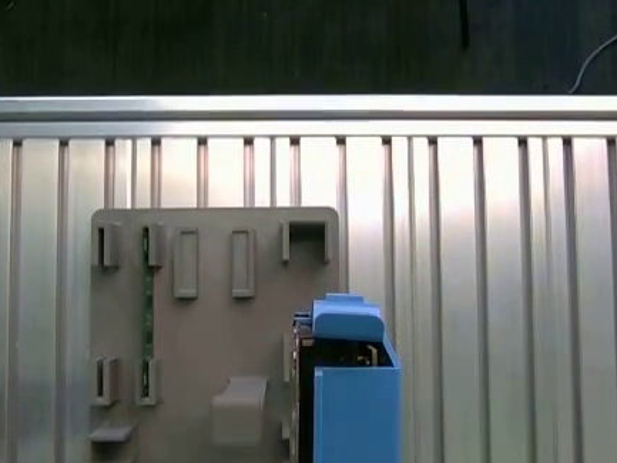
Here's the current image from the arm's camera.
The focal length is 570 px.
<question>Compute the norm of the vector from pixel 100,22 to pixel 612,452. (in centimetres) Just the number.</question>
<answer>133.7</answer>
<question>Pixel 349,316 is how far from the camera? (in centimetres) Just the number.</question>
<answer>13.5</answer>
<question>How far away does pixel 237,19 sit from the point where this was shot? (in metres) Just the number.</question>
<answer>1.354</answer>
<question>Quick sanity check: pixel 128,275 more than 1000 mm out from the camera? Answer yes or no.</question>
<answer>No</answer>
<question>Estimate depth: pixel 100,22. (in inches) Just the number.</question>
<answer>52.9</answer>
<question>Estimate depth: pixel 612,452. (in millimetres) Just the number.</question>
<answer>470</answer>
